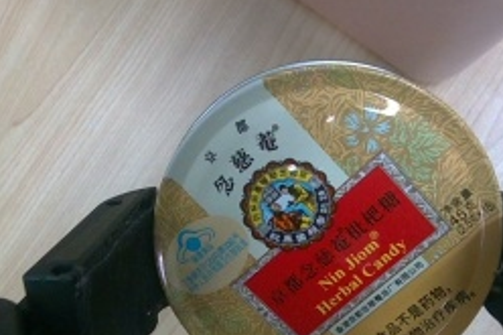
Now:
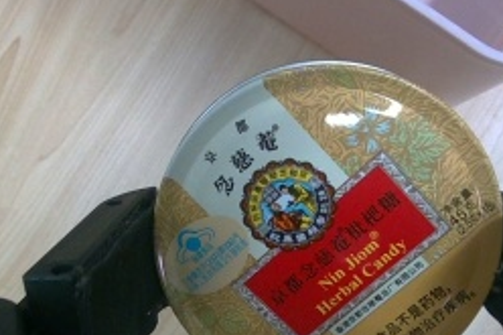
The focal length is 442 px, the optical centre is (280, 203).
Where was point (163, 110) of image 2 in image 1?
[144, 76]
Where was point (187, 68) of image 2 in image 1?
[171, 31]
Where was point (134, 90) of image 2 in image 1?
[115, 53]
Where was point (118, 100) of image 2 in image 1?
[98, 64]
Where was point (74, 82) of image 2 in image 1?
[52, 43]
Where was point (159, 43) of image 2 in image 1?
[142, 5]
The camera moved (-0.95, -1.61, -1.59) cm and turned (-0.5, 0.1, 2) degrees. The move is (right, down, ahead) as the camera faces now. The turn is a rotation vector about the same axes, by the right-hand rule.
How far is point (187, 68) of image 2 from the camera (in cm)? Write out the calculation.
Same point in image 1: (171, 31)
Lens distortion: small
Without the rotation = (171, 31) rotated by (0.5, -0.1, -2) degrees = (164, 30)
Shift in y = 30 − 68 = -38 px
Pixels from centre = 30 − 203 = -173 px
Depth = (focal length × move down − pixels from centre × move ahead) ÷ shift = (442 × (-1.61) − (-173) × (-1.59)) ÷ (-38) = (-711.62 − 275.07) ÷ (-38) = -986.69 ÷ (-38) = 26.0 cm
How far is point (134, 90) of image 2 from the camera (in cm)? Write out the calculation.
Same point in image 1: (115, 53)
Lens distortion: small
Without the rotation = (115, 53) rotated by (0.5, -0.1, -2) degrees = (108, 54)
Shift in y = 54 − 90 = -36 px
Pixels from centre = 54 − 203 = -149 px
Depth = (focal length × move down − pixels from centre × move ahead) ÷ shift = (442 × (-1.61) − (-149) × (-1.59)) ÷ (-36) = (-711.62 − 236.91) ÷ (-36) = -948.53 ÷ (-36) = 26.3 cm
